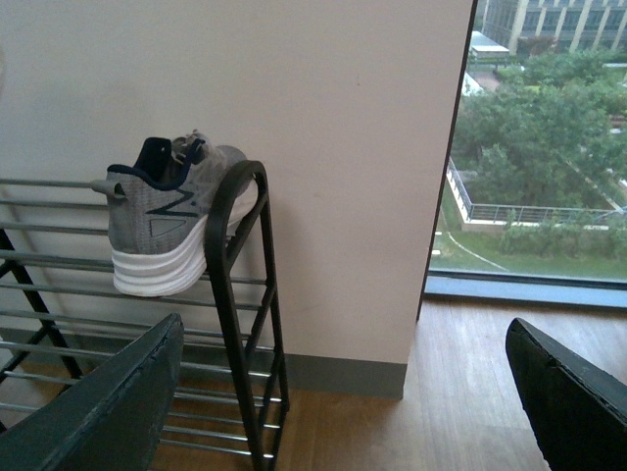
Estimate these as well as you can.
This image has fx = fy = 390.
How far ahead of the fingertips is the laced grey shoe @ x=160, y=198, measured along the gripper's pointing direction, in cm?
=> 24.1 cm or so.
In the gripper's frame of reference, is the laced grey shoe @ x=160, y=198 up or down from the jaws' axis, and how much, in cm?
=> The gripper should go 7.2 cm down.
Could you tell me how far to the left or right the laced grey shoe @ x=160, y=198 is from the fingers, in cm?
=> 14.5 cm to the left or so.
